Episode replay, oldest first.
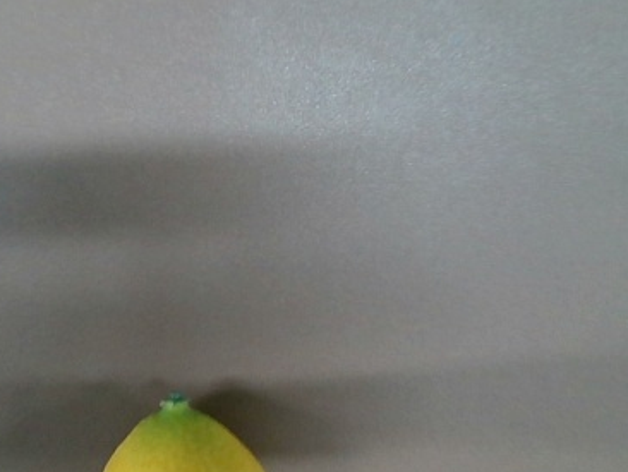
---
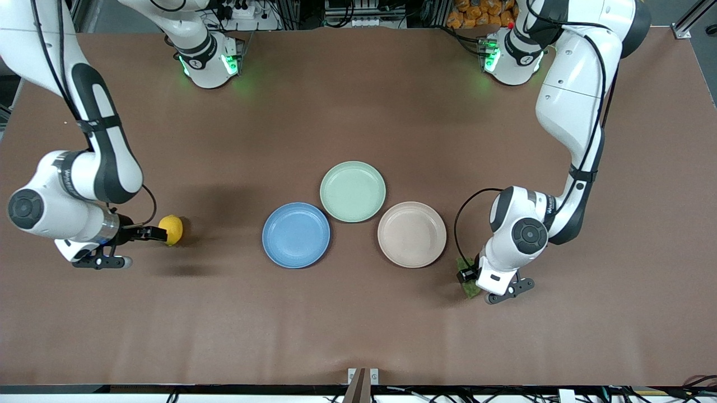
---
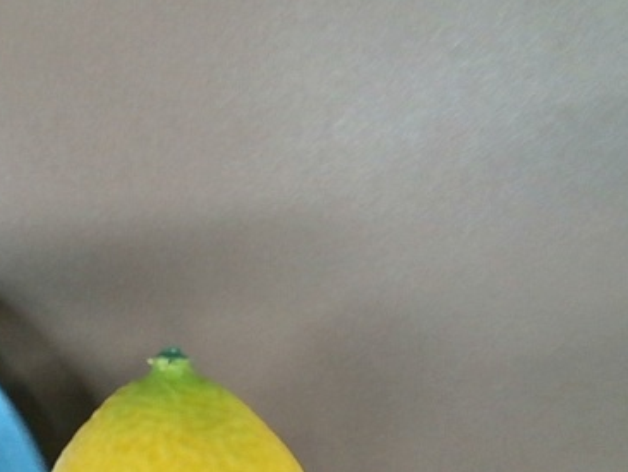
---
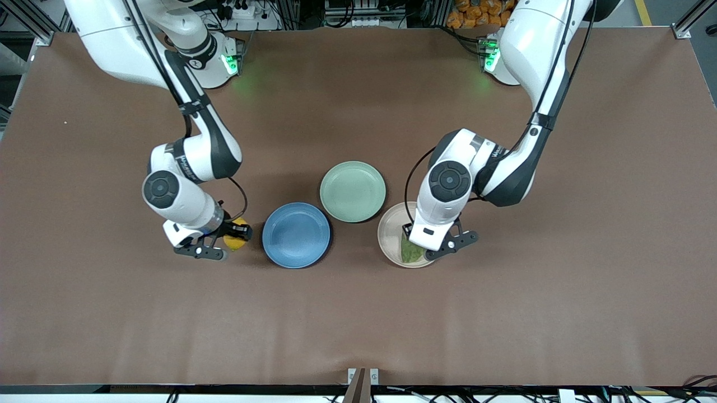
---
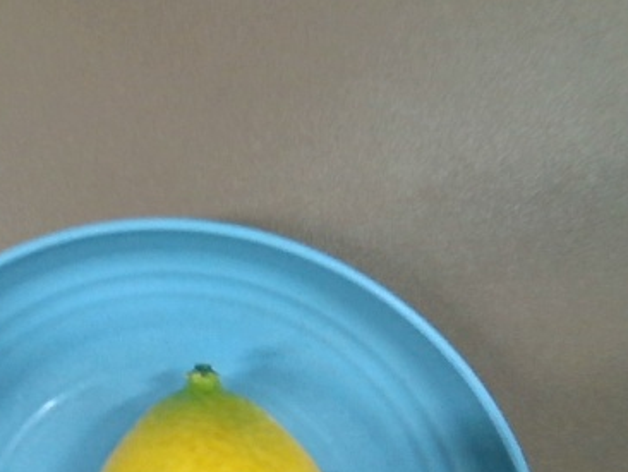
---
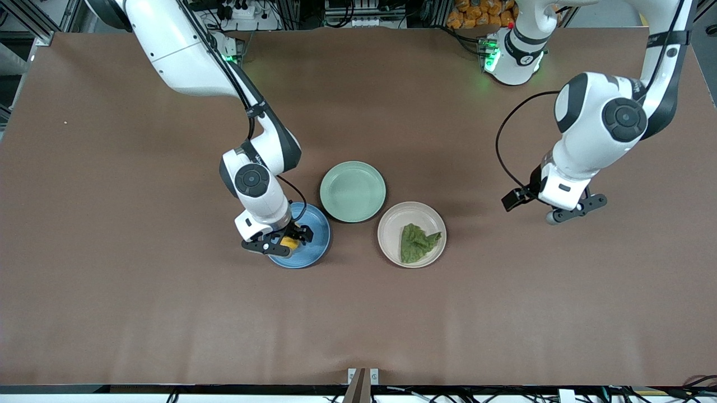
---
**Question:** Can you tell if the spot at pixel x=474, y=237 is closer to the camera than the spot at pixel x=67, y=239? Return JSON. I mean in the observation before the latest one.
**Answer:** {"result": false}

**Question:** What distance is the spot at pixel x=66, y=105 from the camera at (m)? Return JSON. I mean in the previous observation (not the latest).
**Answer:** {"result_m": 0.190}

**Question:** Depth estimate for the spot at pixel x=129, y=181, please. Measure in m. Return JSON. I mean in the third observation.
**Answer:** {"result_m": 0.216}

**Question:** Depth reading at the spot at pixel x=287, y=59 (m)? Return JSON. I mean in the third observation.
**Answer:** {"result_m": 0.218}

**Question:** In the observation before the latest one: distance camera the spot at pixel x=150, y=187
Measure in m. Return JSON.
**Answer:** {"result_m": 0.191}

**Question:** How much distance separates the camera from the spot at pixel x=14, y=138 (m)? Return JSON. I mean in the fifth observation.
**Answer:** {"result_m": 0.188}

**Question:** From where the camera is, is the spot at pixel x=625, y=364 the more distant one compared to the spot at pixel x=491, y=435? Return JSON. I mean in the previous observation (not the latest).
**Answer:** {"result": true}

